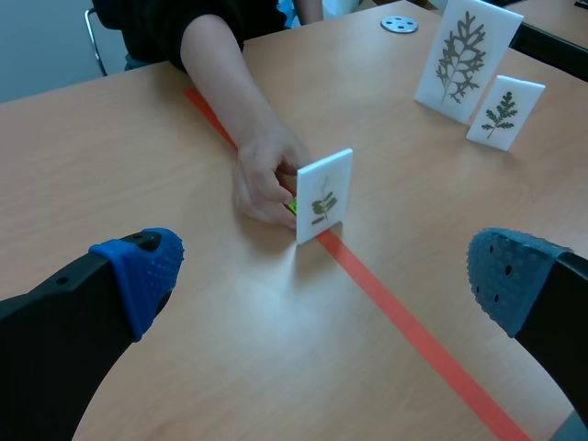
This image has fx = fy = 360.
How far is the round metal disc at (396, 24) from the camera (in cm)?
74.9
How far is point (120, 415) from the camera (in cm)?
27.0
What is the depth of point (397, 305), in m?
0.336
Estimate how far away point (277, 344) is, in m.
0.308
